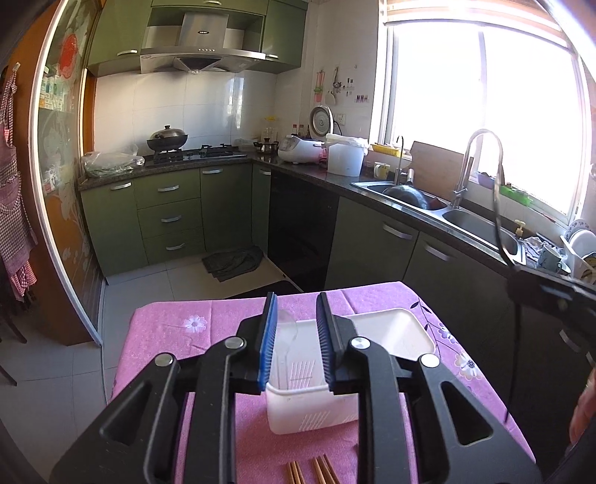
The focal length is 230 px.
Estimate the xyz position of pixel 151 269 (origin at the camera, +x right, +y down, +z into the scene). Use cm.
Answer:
(-111.1, 19.8, 151.3)

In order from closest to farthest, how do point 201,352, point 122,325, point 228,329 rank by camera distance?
point 201,352 < point 228,329 < point 122,325

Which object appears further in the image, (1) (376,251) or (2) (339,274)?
(2) (339,274)

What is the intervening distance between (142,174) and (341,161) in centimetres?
121.4

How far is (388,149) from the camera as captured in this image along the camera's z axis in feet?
4.141

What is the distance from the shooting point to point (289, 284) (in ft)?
5.211

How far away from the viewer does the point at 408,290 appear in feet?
1.567

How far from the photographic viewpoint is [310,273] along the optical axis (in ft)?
4.366

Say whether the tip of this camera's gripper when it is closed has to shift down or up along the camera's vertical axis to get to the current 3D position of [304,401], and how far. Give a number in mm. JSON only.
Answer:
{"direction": "down", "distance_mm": 79}

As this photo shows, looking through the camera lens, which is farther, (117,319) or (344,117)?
(344,117)

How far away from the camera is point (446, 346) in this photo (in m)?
0.329

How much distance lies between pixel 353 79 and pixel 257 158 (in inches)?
36.89

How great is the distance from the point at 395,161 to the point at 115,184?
174.9 cm

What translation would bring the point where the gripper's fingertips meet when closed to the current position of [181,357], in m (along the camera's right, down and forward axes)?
(-0.173, 0.137, 0.157)

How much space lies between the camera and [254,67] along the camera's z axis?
158.9cm

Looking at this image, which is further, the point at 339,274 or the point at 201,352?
the point at 339,274

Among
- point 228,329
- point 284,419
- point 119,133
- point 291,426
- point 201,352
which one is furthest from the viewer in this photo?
point 119,133

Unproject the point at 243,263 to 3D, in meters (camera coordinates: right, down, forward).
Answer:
(-0.409, 0.154, 1.758)

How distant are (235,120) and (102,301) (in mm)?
1890

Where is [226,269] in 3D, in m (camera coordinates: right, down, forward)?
(-0.524, 0.194, 1.679)

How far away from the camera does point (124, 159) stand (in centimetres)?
115.1

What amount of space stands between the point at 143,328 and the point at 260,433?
0.861 feet

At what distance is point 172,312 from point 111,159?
4.610 ft

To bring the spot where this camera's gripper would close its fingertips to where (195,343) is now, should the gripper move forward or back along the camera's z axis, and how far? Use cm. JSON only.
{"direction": "forward", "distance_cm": 18.4}

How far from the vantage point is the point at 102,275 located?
1252 mm

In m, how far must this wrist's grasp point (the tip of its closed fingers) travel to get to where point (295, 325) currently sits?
0.058

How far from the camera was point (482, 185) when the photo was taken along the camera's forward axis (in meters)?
0.857
